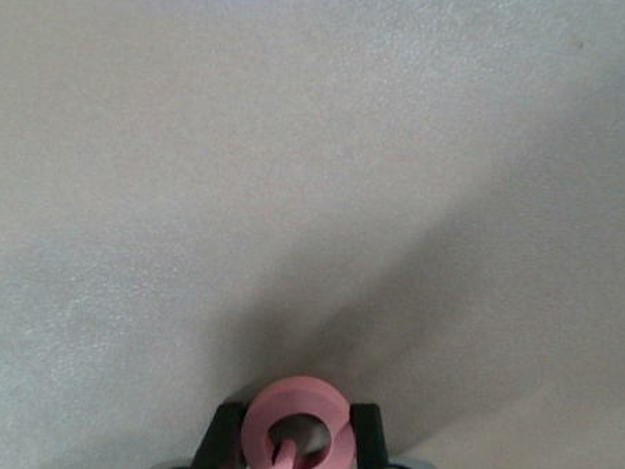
Question: Find the distance between the point at <103, 137> and the camera. In m, please.
Answer: Approximately 0.148 m.

Question: What's the straight distance from the point at <183, 293> over to the point at <550, 434>? In m, please.
Answer: ~0.114 m

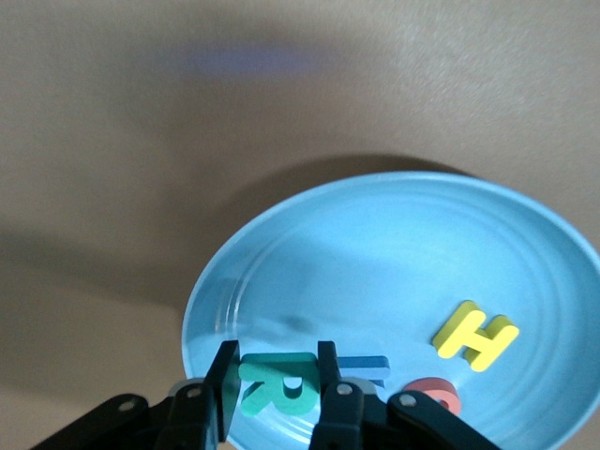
Question: Find the distance between the point at <545, 40> and the camera. In m, please.
Answer: Approximately 0.131 m.

Question: What's the straight distance from the point at <110, 367> over to the point at <261, 224>? In m, please.
Answer: ~0.146 m

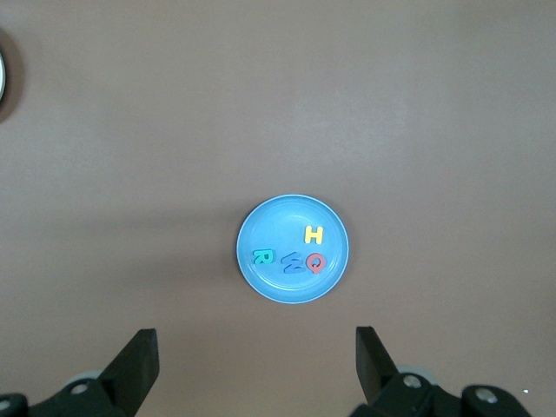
Question: Find the distance between the point at <160, 189> and the camera. In m, please.
Answer: Approximately 0.606 m.

Question: What's the straight distance from the point at <445, 277> over to the point at <134, 73>? In m, please.
Answer: ~0.669 m

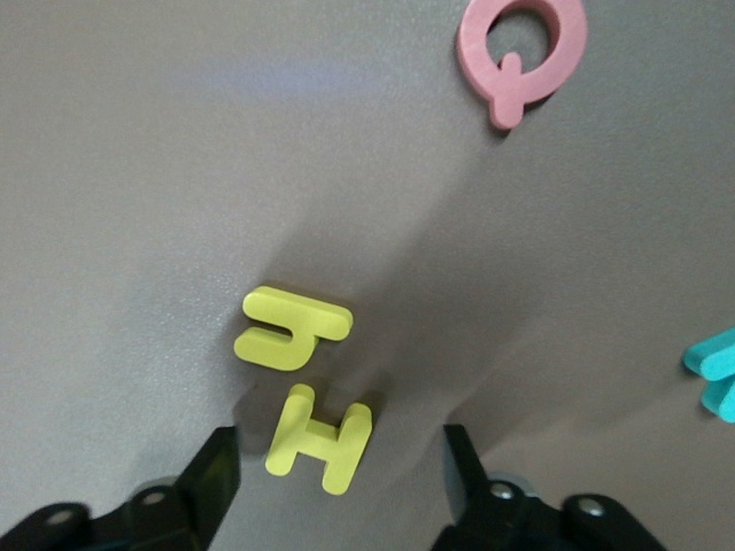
Question: Find the distance between the point at <668, 47> and the camera. In m, please.
Answer: Approximately 0.120 m.

Question: What's the straight distance from the point at <668, 47> over to the point at <542, 489>? In m, please.
Answer: ~0.143 m

